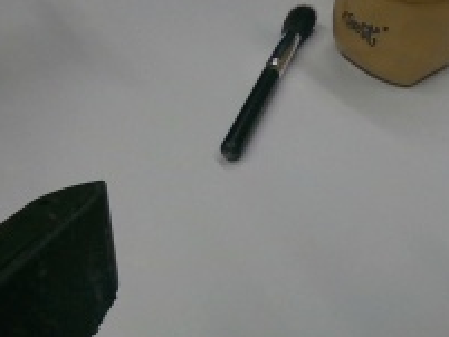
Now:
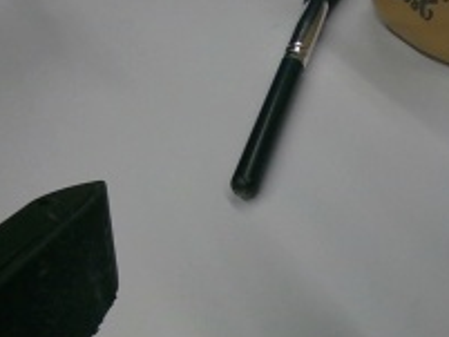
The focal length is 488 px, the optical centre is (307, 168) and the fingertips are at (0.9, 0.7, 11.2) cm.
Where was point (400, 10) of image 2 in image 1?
[353, 40]
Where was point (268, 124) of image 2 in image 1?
[250, 110]
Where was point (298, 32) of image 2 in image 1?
[276, 52]
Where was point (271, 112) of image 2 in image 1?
[253, 103]
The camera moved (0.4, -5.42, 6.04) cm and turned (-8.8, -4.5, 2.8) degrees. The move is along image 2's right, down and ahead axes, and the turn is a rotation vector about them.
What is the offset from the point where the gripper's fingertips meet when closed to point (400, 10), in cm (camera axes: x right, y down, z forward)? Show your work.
Match in image 1: (353, 40)
Lens distortion: small
Corrected for the turn = (353, 40) rotated by (8.8, 4.5, -2.8) degrees = (387, -49)
Shift in y = -49 - 10 = -59 px
Pixels from centre = -49 - 168 = -217 px
Depth = (focal length * move down - pixels from centre * move ahead) / shift = (488 * (-5.42) - (-217) * 6.04) / (-59) = (-2644.96 - (-1310.68)) / (-59) = -1334.28 / (-59) = 22.6 cm
Right of the camera = (x - centre x) * depth / focal length = (400 - 307) * 22.6 / 488 = 4.3 cm
Down from the camera = (y - centre y) * depth / focal length = (10 - 168) * 22.6 / 488 = -7.3 cm
Offset = (right, down, depth) - fingertips = (4.3, -7.3, 22.6) - (0.9, 0.7, 11.2) = (3.4, -8.0, 11.4) cm
Between the fingers? no
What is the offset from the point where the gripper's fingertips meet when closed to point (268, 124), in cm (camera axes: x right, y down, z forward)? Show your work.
Match in image 1: (250, 110)
Lens distortion: small
Corrected for the turn = (250, 110) rotated by (8.8, 4.5, -2.8) degrees = (283, 35)
Shift in y = 35 - 124 = -89 px
Pixels from centre = 35 - 168 = -133 px
Depth = (focal length * move down - pixels from centre * move ahead) / shift = (488 * (-5.42) - (-133) * 6.04) / (-89) = (-2644.96 - (-803.32)) / (-89) = -1841.64 / (-89) = 20.7 cm
Right of the camera = (x - centre x) * depth / focal length = (268 - 307) * 20.7 / 488 = -1.7 cm
Down from the camera = (y - centre y) * depth / focal length = (124 - 168) * 20.7 / 488 = -1.9 cm
Offset = (right, down, depth) - fingertips = (-1.7, -1.9, 20.7) - (0.9, 0.7, 11.2) = (-2.6, -2.6, 9.5) cm
Between the fingers? no
